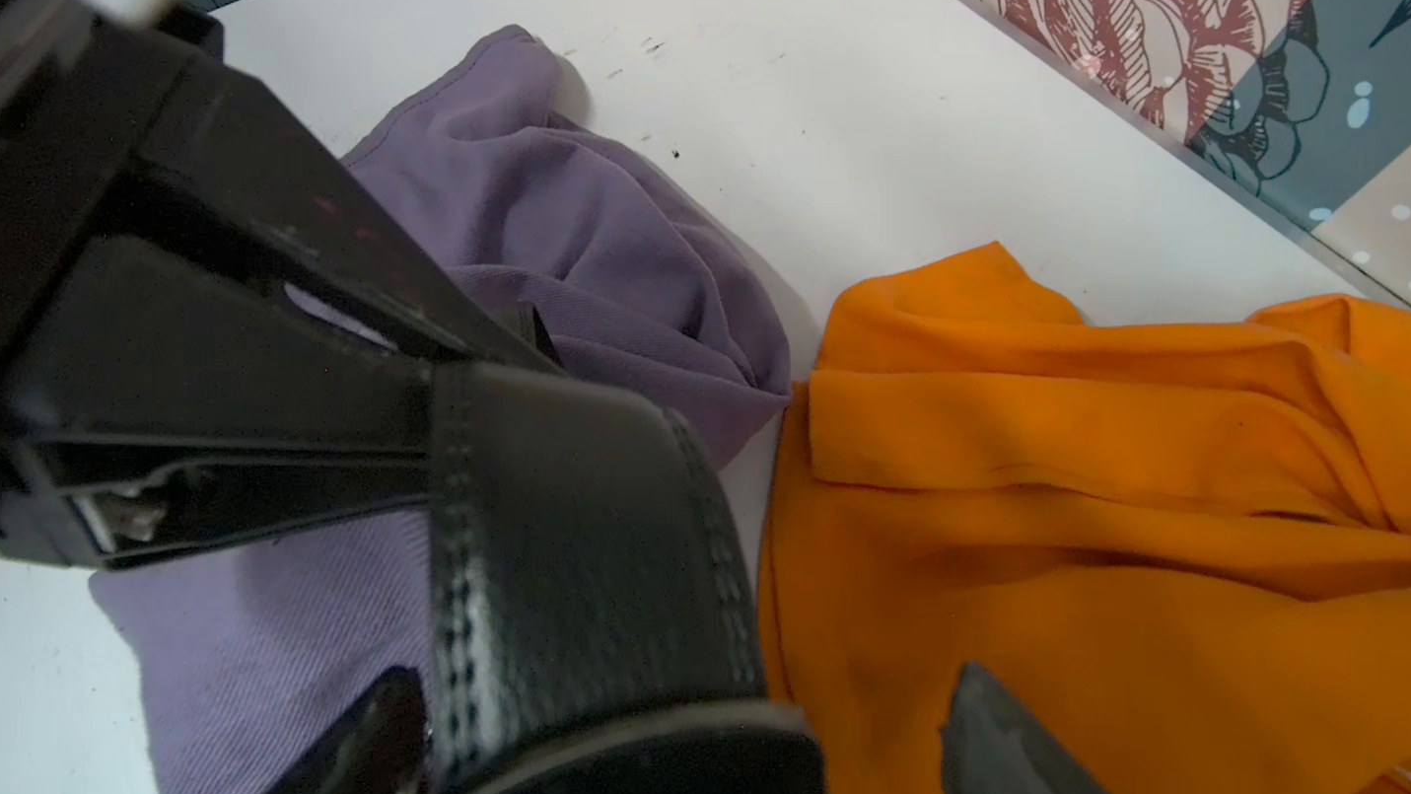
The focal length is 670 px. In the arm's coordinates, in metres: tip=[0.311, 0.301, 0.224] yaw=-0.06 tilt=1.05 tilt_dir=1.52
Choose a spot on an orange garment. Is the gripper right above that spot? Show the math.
Orange garment: at (1270, 541)
Spot straight below the gripper: (687, 698)
Gap right in the image ≈ 0.222 m
Gap up in the image ≈ 0.066 m
Image right, in the arm's axes = (cos(yaw), sin(yaw)) = (cos(-0.06), sin(-0.06)) = (0.998, -0.060)
Image up, in the arm's axes = (-sin(yaw), cos(yaw)) = (0.060, 0.998)
Move = gap right × image right + gap up × image up = 0.222 × (0.998, -0.060) + 0.066 × (0.060, 0.998) = (0.226, 0.053) m
New position = tip + move = (0.311, 0.301) + (0.226, 0.053) = (0.537, 0.354) m
Distance to move = √(0.226² + 0.053²) = 0.232 m
Lined up (within 0.02 m)? 0.232 ≥ 0.02, so no
